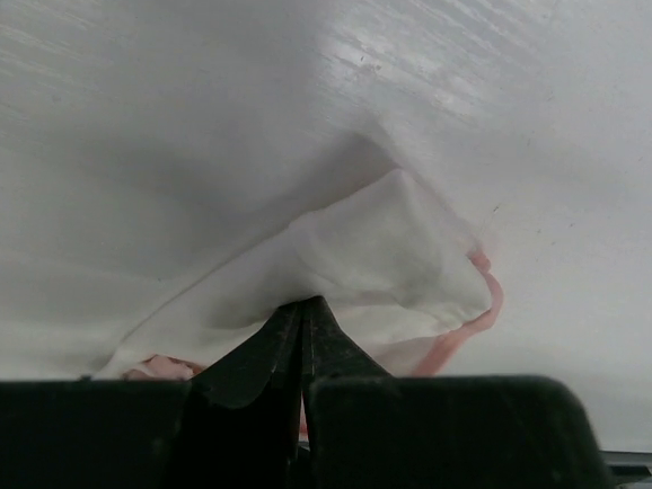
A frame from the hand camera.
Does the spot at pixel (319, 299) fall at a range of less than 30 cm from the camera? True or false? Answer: True.
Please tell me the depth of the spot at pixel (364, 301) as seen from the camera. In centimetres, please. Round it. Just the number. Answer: 15
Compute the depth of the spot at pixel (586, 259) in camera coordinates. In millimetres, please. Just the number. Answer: 158
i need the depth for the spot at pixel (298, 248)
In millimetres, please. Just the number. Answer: 121
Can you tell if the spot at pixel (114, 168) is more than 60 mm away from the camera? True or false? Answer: True.
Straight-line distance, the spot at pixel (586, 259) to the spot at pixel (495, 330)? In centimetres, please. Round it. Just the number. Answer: 5
